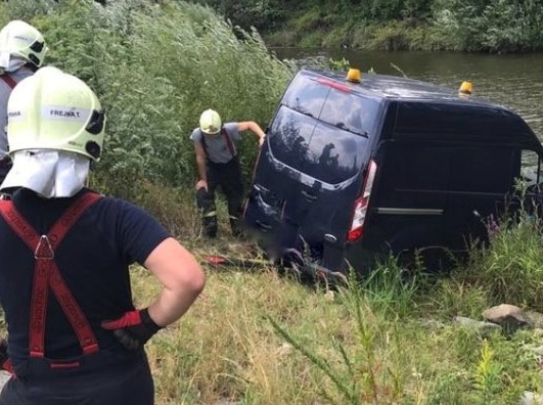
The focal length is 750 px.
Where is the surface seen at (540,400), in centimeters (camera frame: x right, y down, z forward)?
(162, 119, 439)

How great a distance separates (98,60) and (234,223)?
2.38 meters

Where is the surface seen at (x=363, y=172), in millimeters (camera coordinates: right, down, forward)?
(721, -235, 5855)

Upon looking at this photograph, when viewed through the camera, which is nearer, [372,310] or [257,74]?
[372,310]

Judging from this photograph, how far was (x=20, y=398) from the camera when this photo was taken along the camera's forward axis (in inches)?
94.3

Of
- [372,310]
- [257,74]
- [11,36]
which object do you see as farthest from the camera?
[257,74]

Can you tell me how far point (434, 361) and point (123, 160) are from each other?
4337 mm

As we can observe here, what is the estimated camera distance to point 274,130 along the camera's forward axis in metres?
6.88

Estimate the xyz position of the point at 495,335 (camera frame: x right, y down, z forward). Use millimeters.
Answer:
(1647, 982, 5407)

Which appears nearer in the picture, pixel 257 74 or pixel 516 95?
pixel 257 74

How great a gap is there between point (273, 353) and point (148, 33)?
22.4ft

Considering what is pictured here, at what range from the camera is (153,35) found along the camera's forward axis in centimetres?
1014

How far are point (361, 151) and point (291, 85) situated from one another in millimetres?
1341

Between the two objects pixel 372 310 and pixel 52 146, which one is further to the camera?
pixel 372 310

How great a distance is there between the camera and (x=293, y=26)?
1771 inches

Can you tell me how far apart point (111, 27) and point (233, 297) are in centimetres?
639

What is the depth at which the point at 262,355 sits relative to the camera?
14.1 feet

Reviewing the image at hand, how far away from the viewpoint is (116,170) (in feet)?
26.4

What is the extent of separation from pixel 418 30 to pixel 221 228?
3157cm

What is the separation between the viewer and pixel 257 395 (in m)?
3.97

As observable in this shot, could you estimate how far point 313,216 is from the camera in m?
6.19

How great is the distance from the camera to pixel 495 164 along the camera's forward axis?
648cm

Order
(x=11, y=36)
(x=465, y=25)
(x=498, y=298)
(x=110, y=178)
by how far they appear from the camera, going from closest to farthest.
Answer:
(x=11, y=36) → (x=498, y=298) → (x=110, y=178) → (x=465, y=25)
